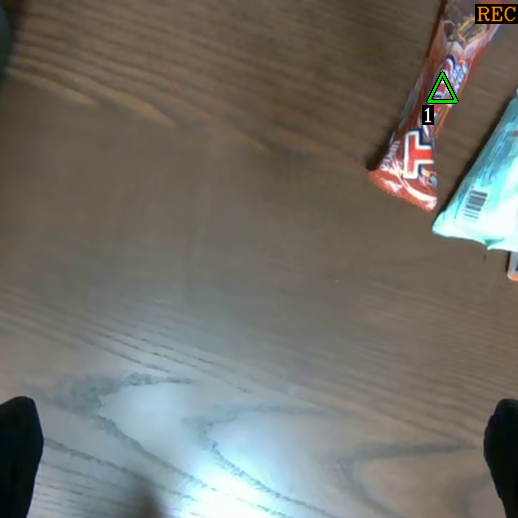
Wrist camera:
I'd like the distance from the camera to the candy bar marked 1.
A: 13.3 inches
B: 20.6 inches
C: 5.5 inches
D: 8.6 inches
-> A
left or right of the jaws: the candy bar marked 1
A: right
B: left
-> A
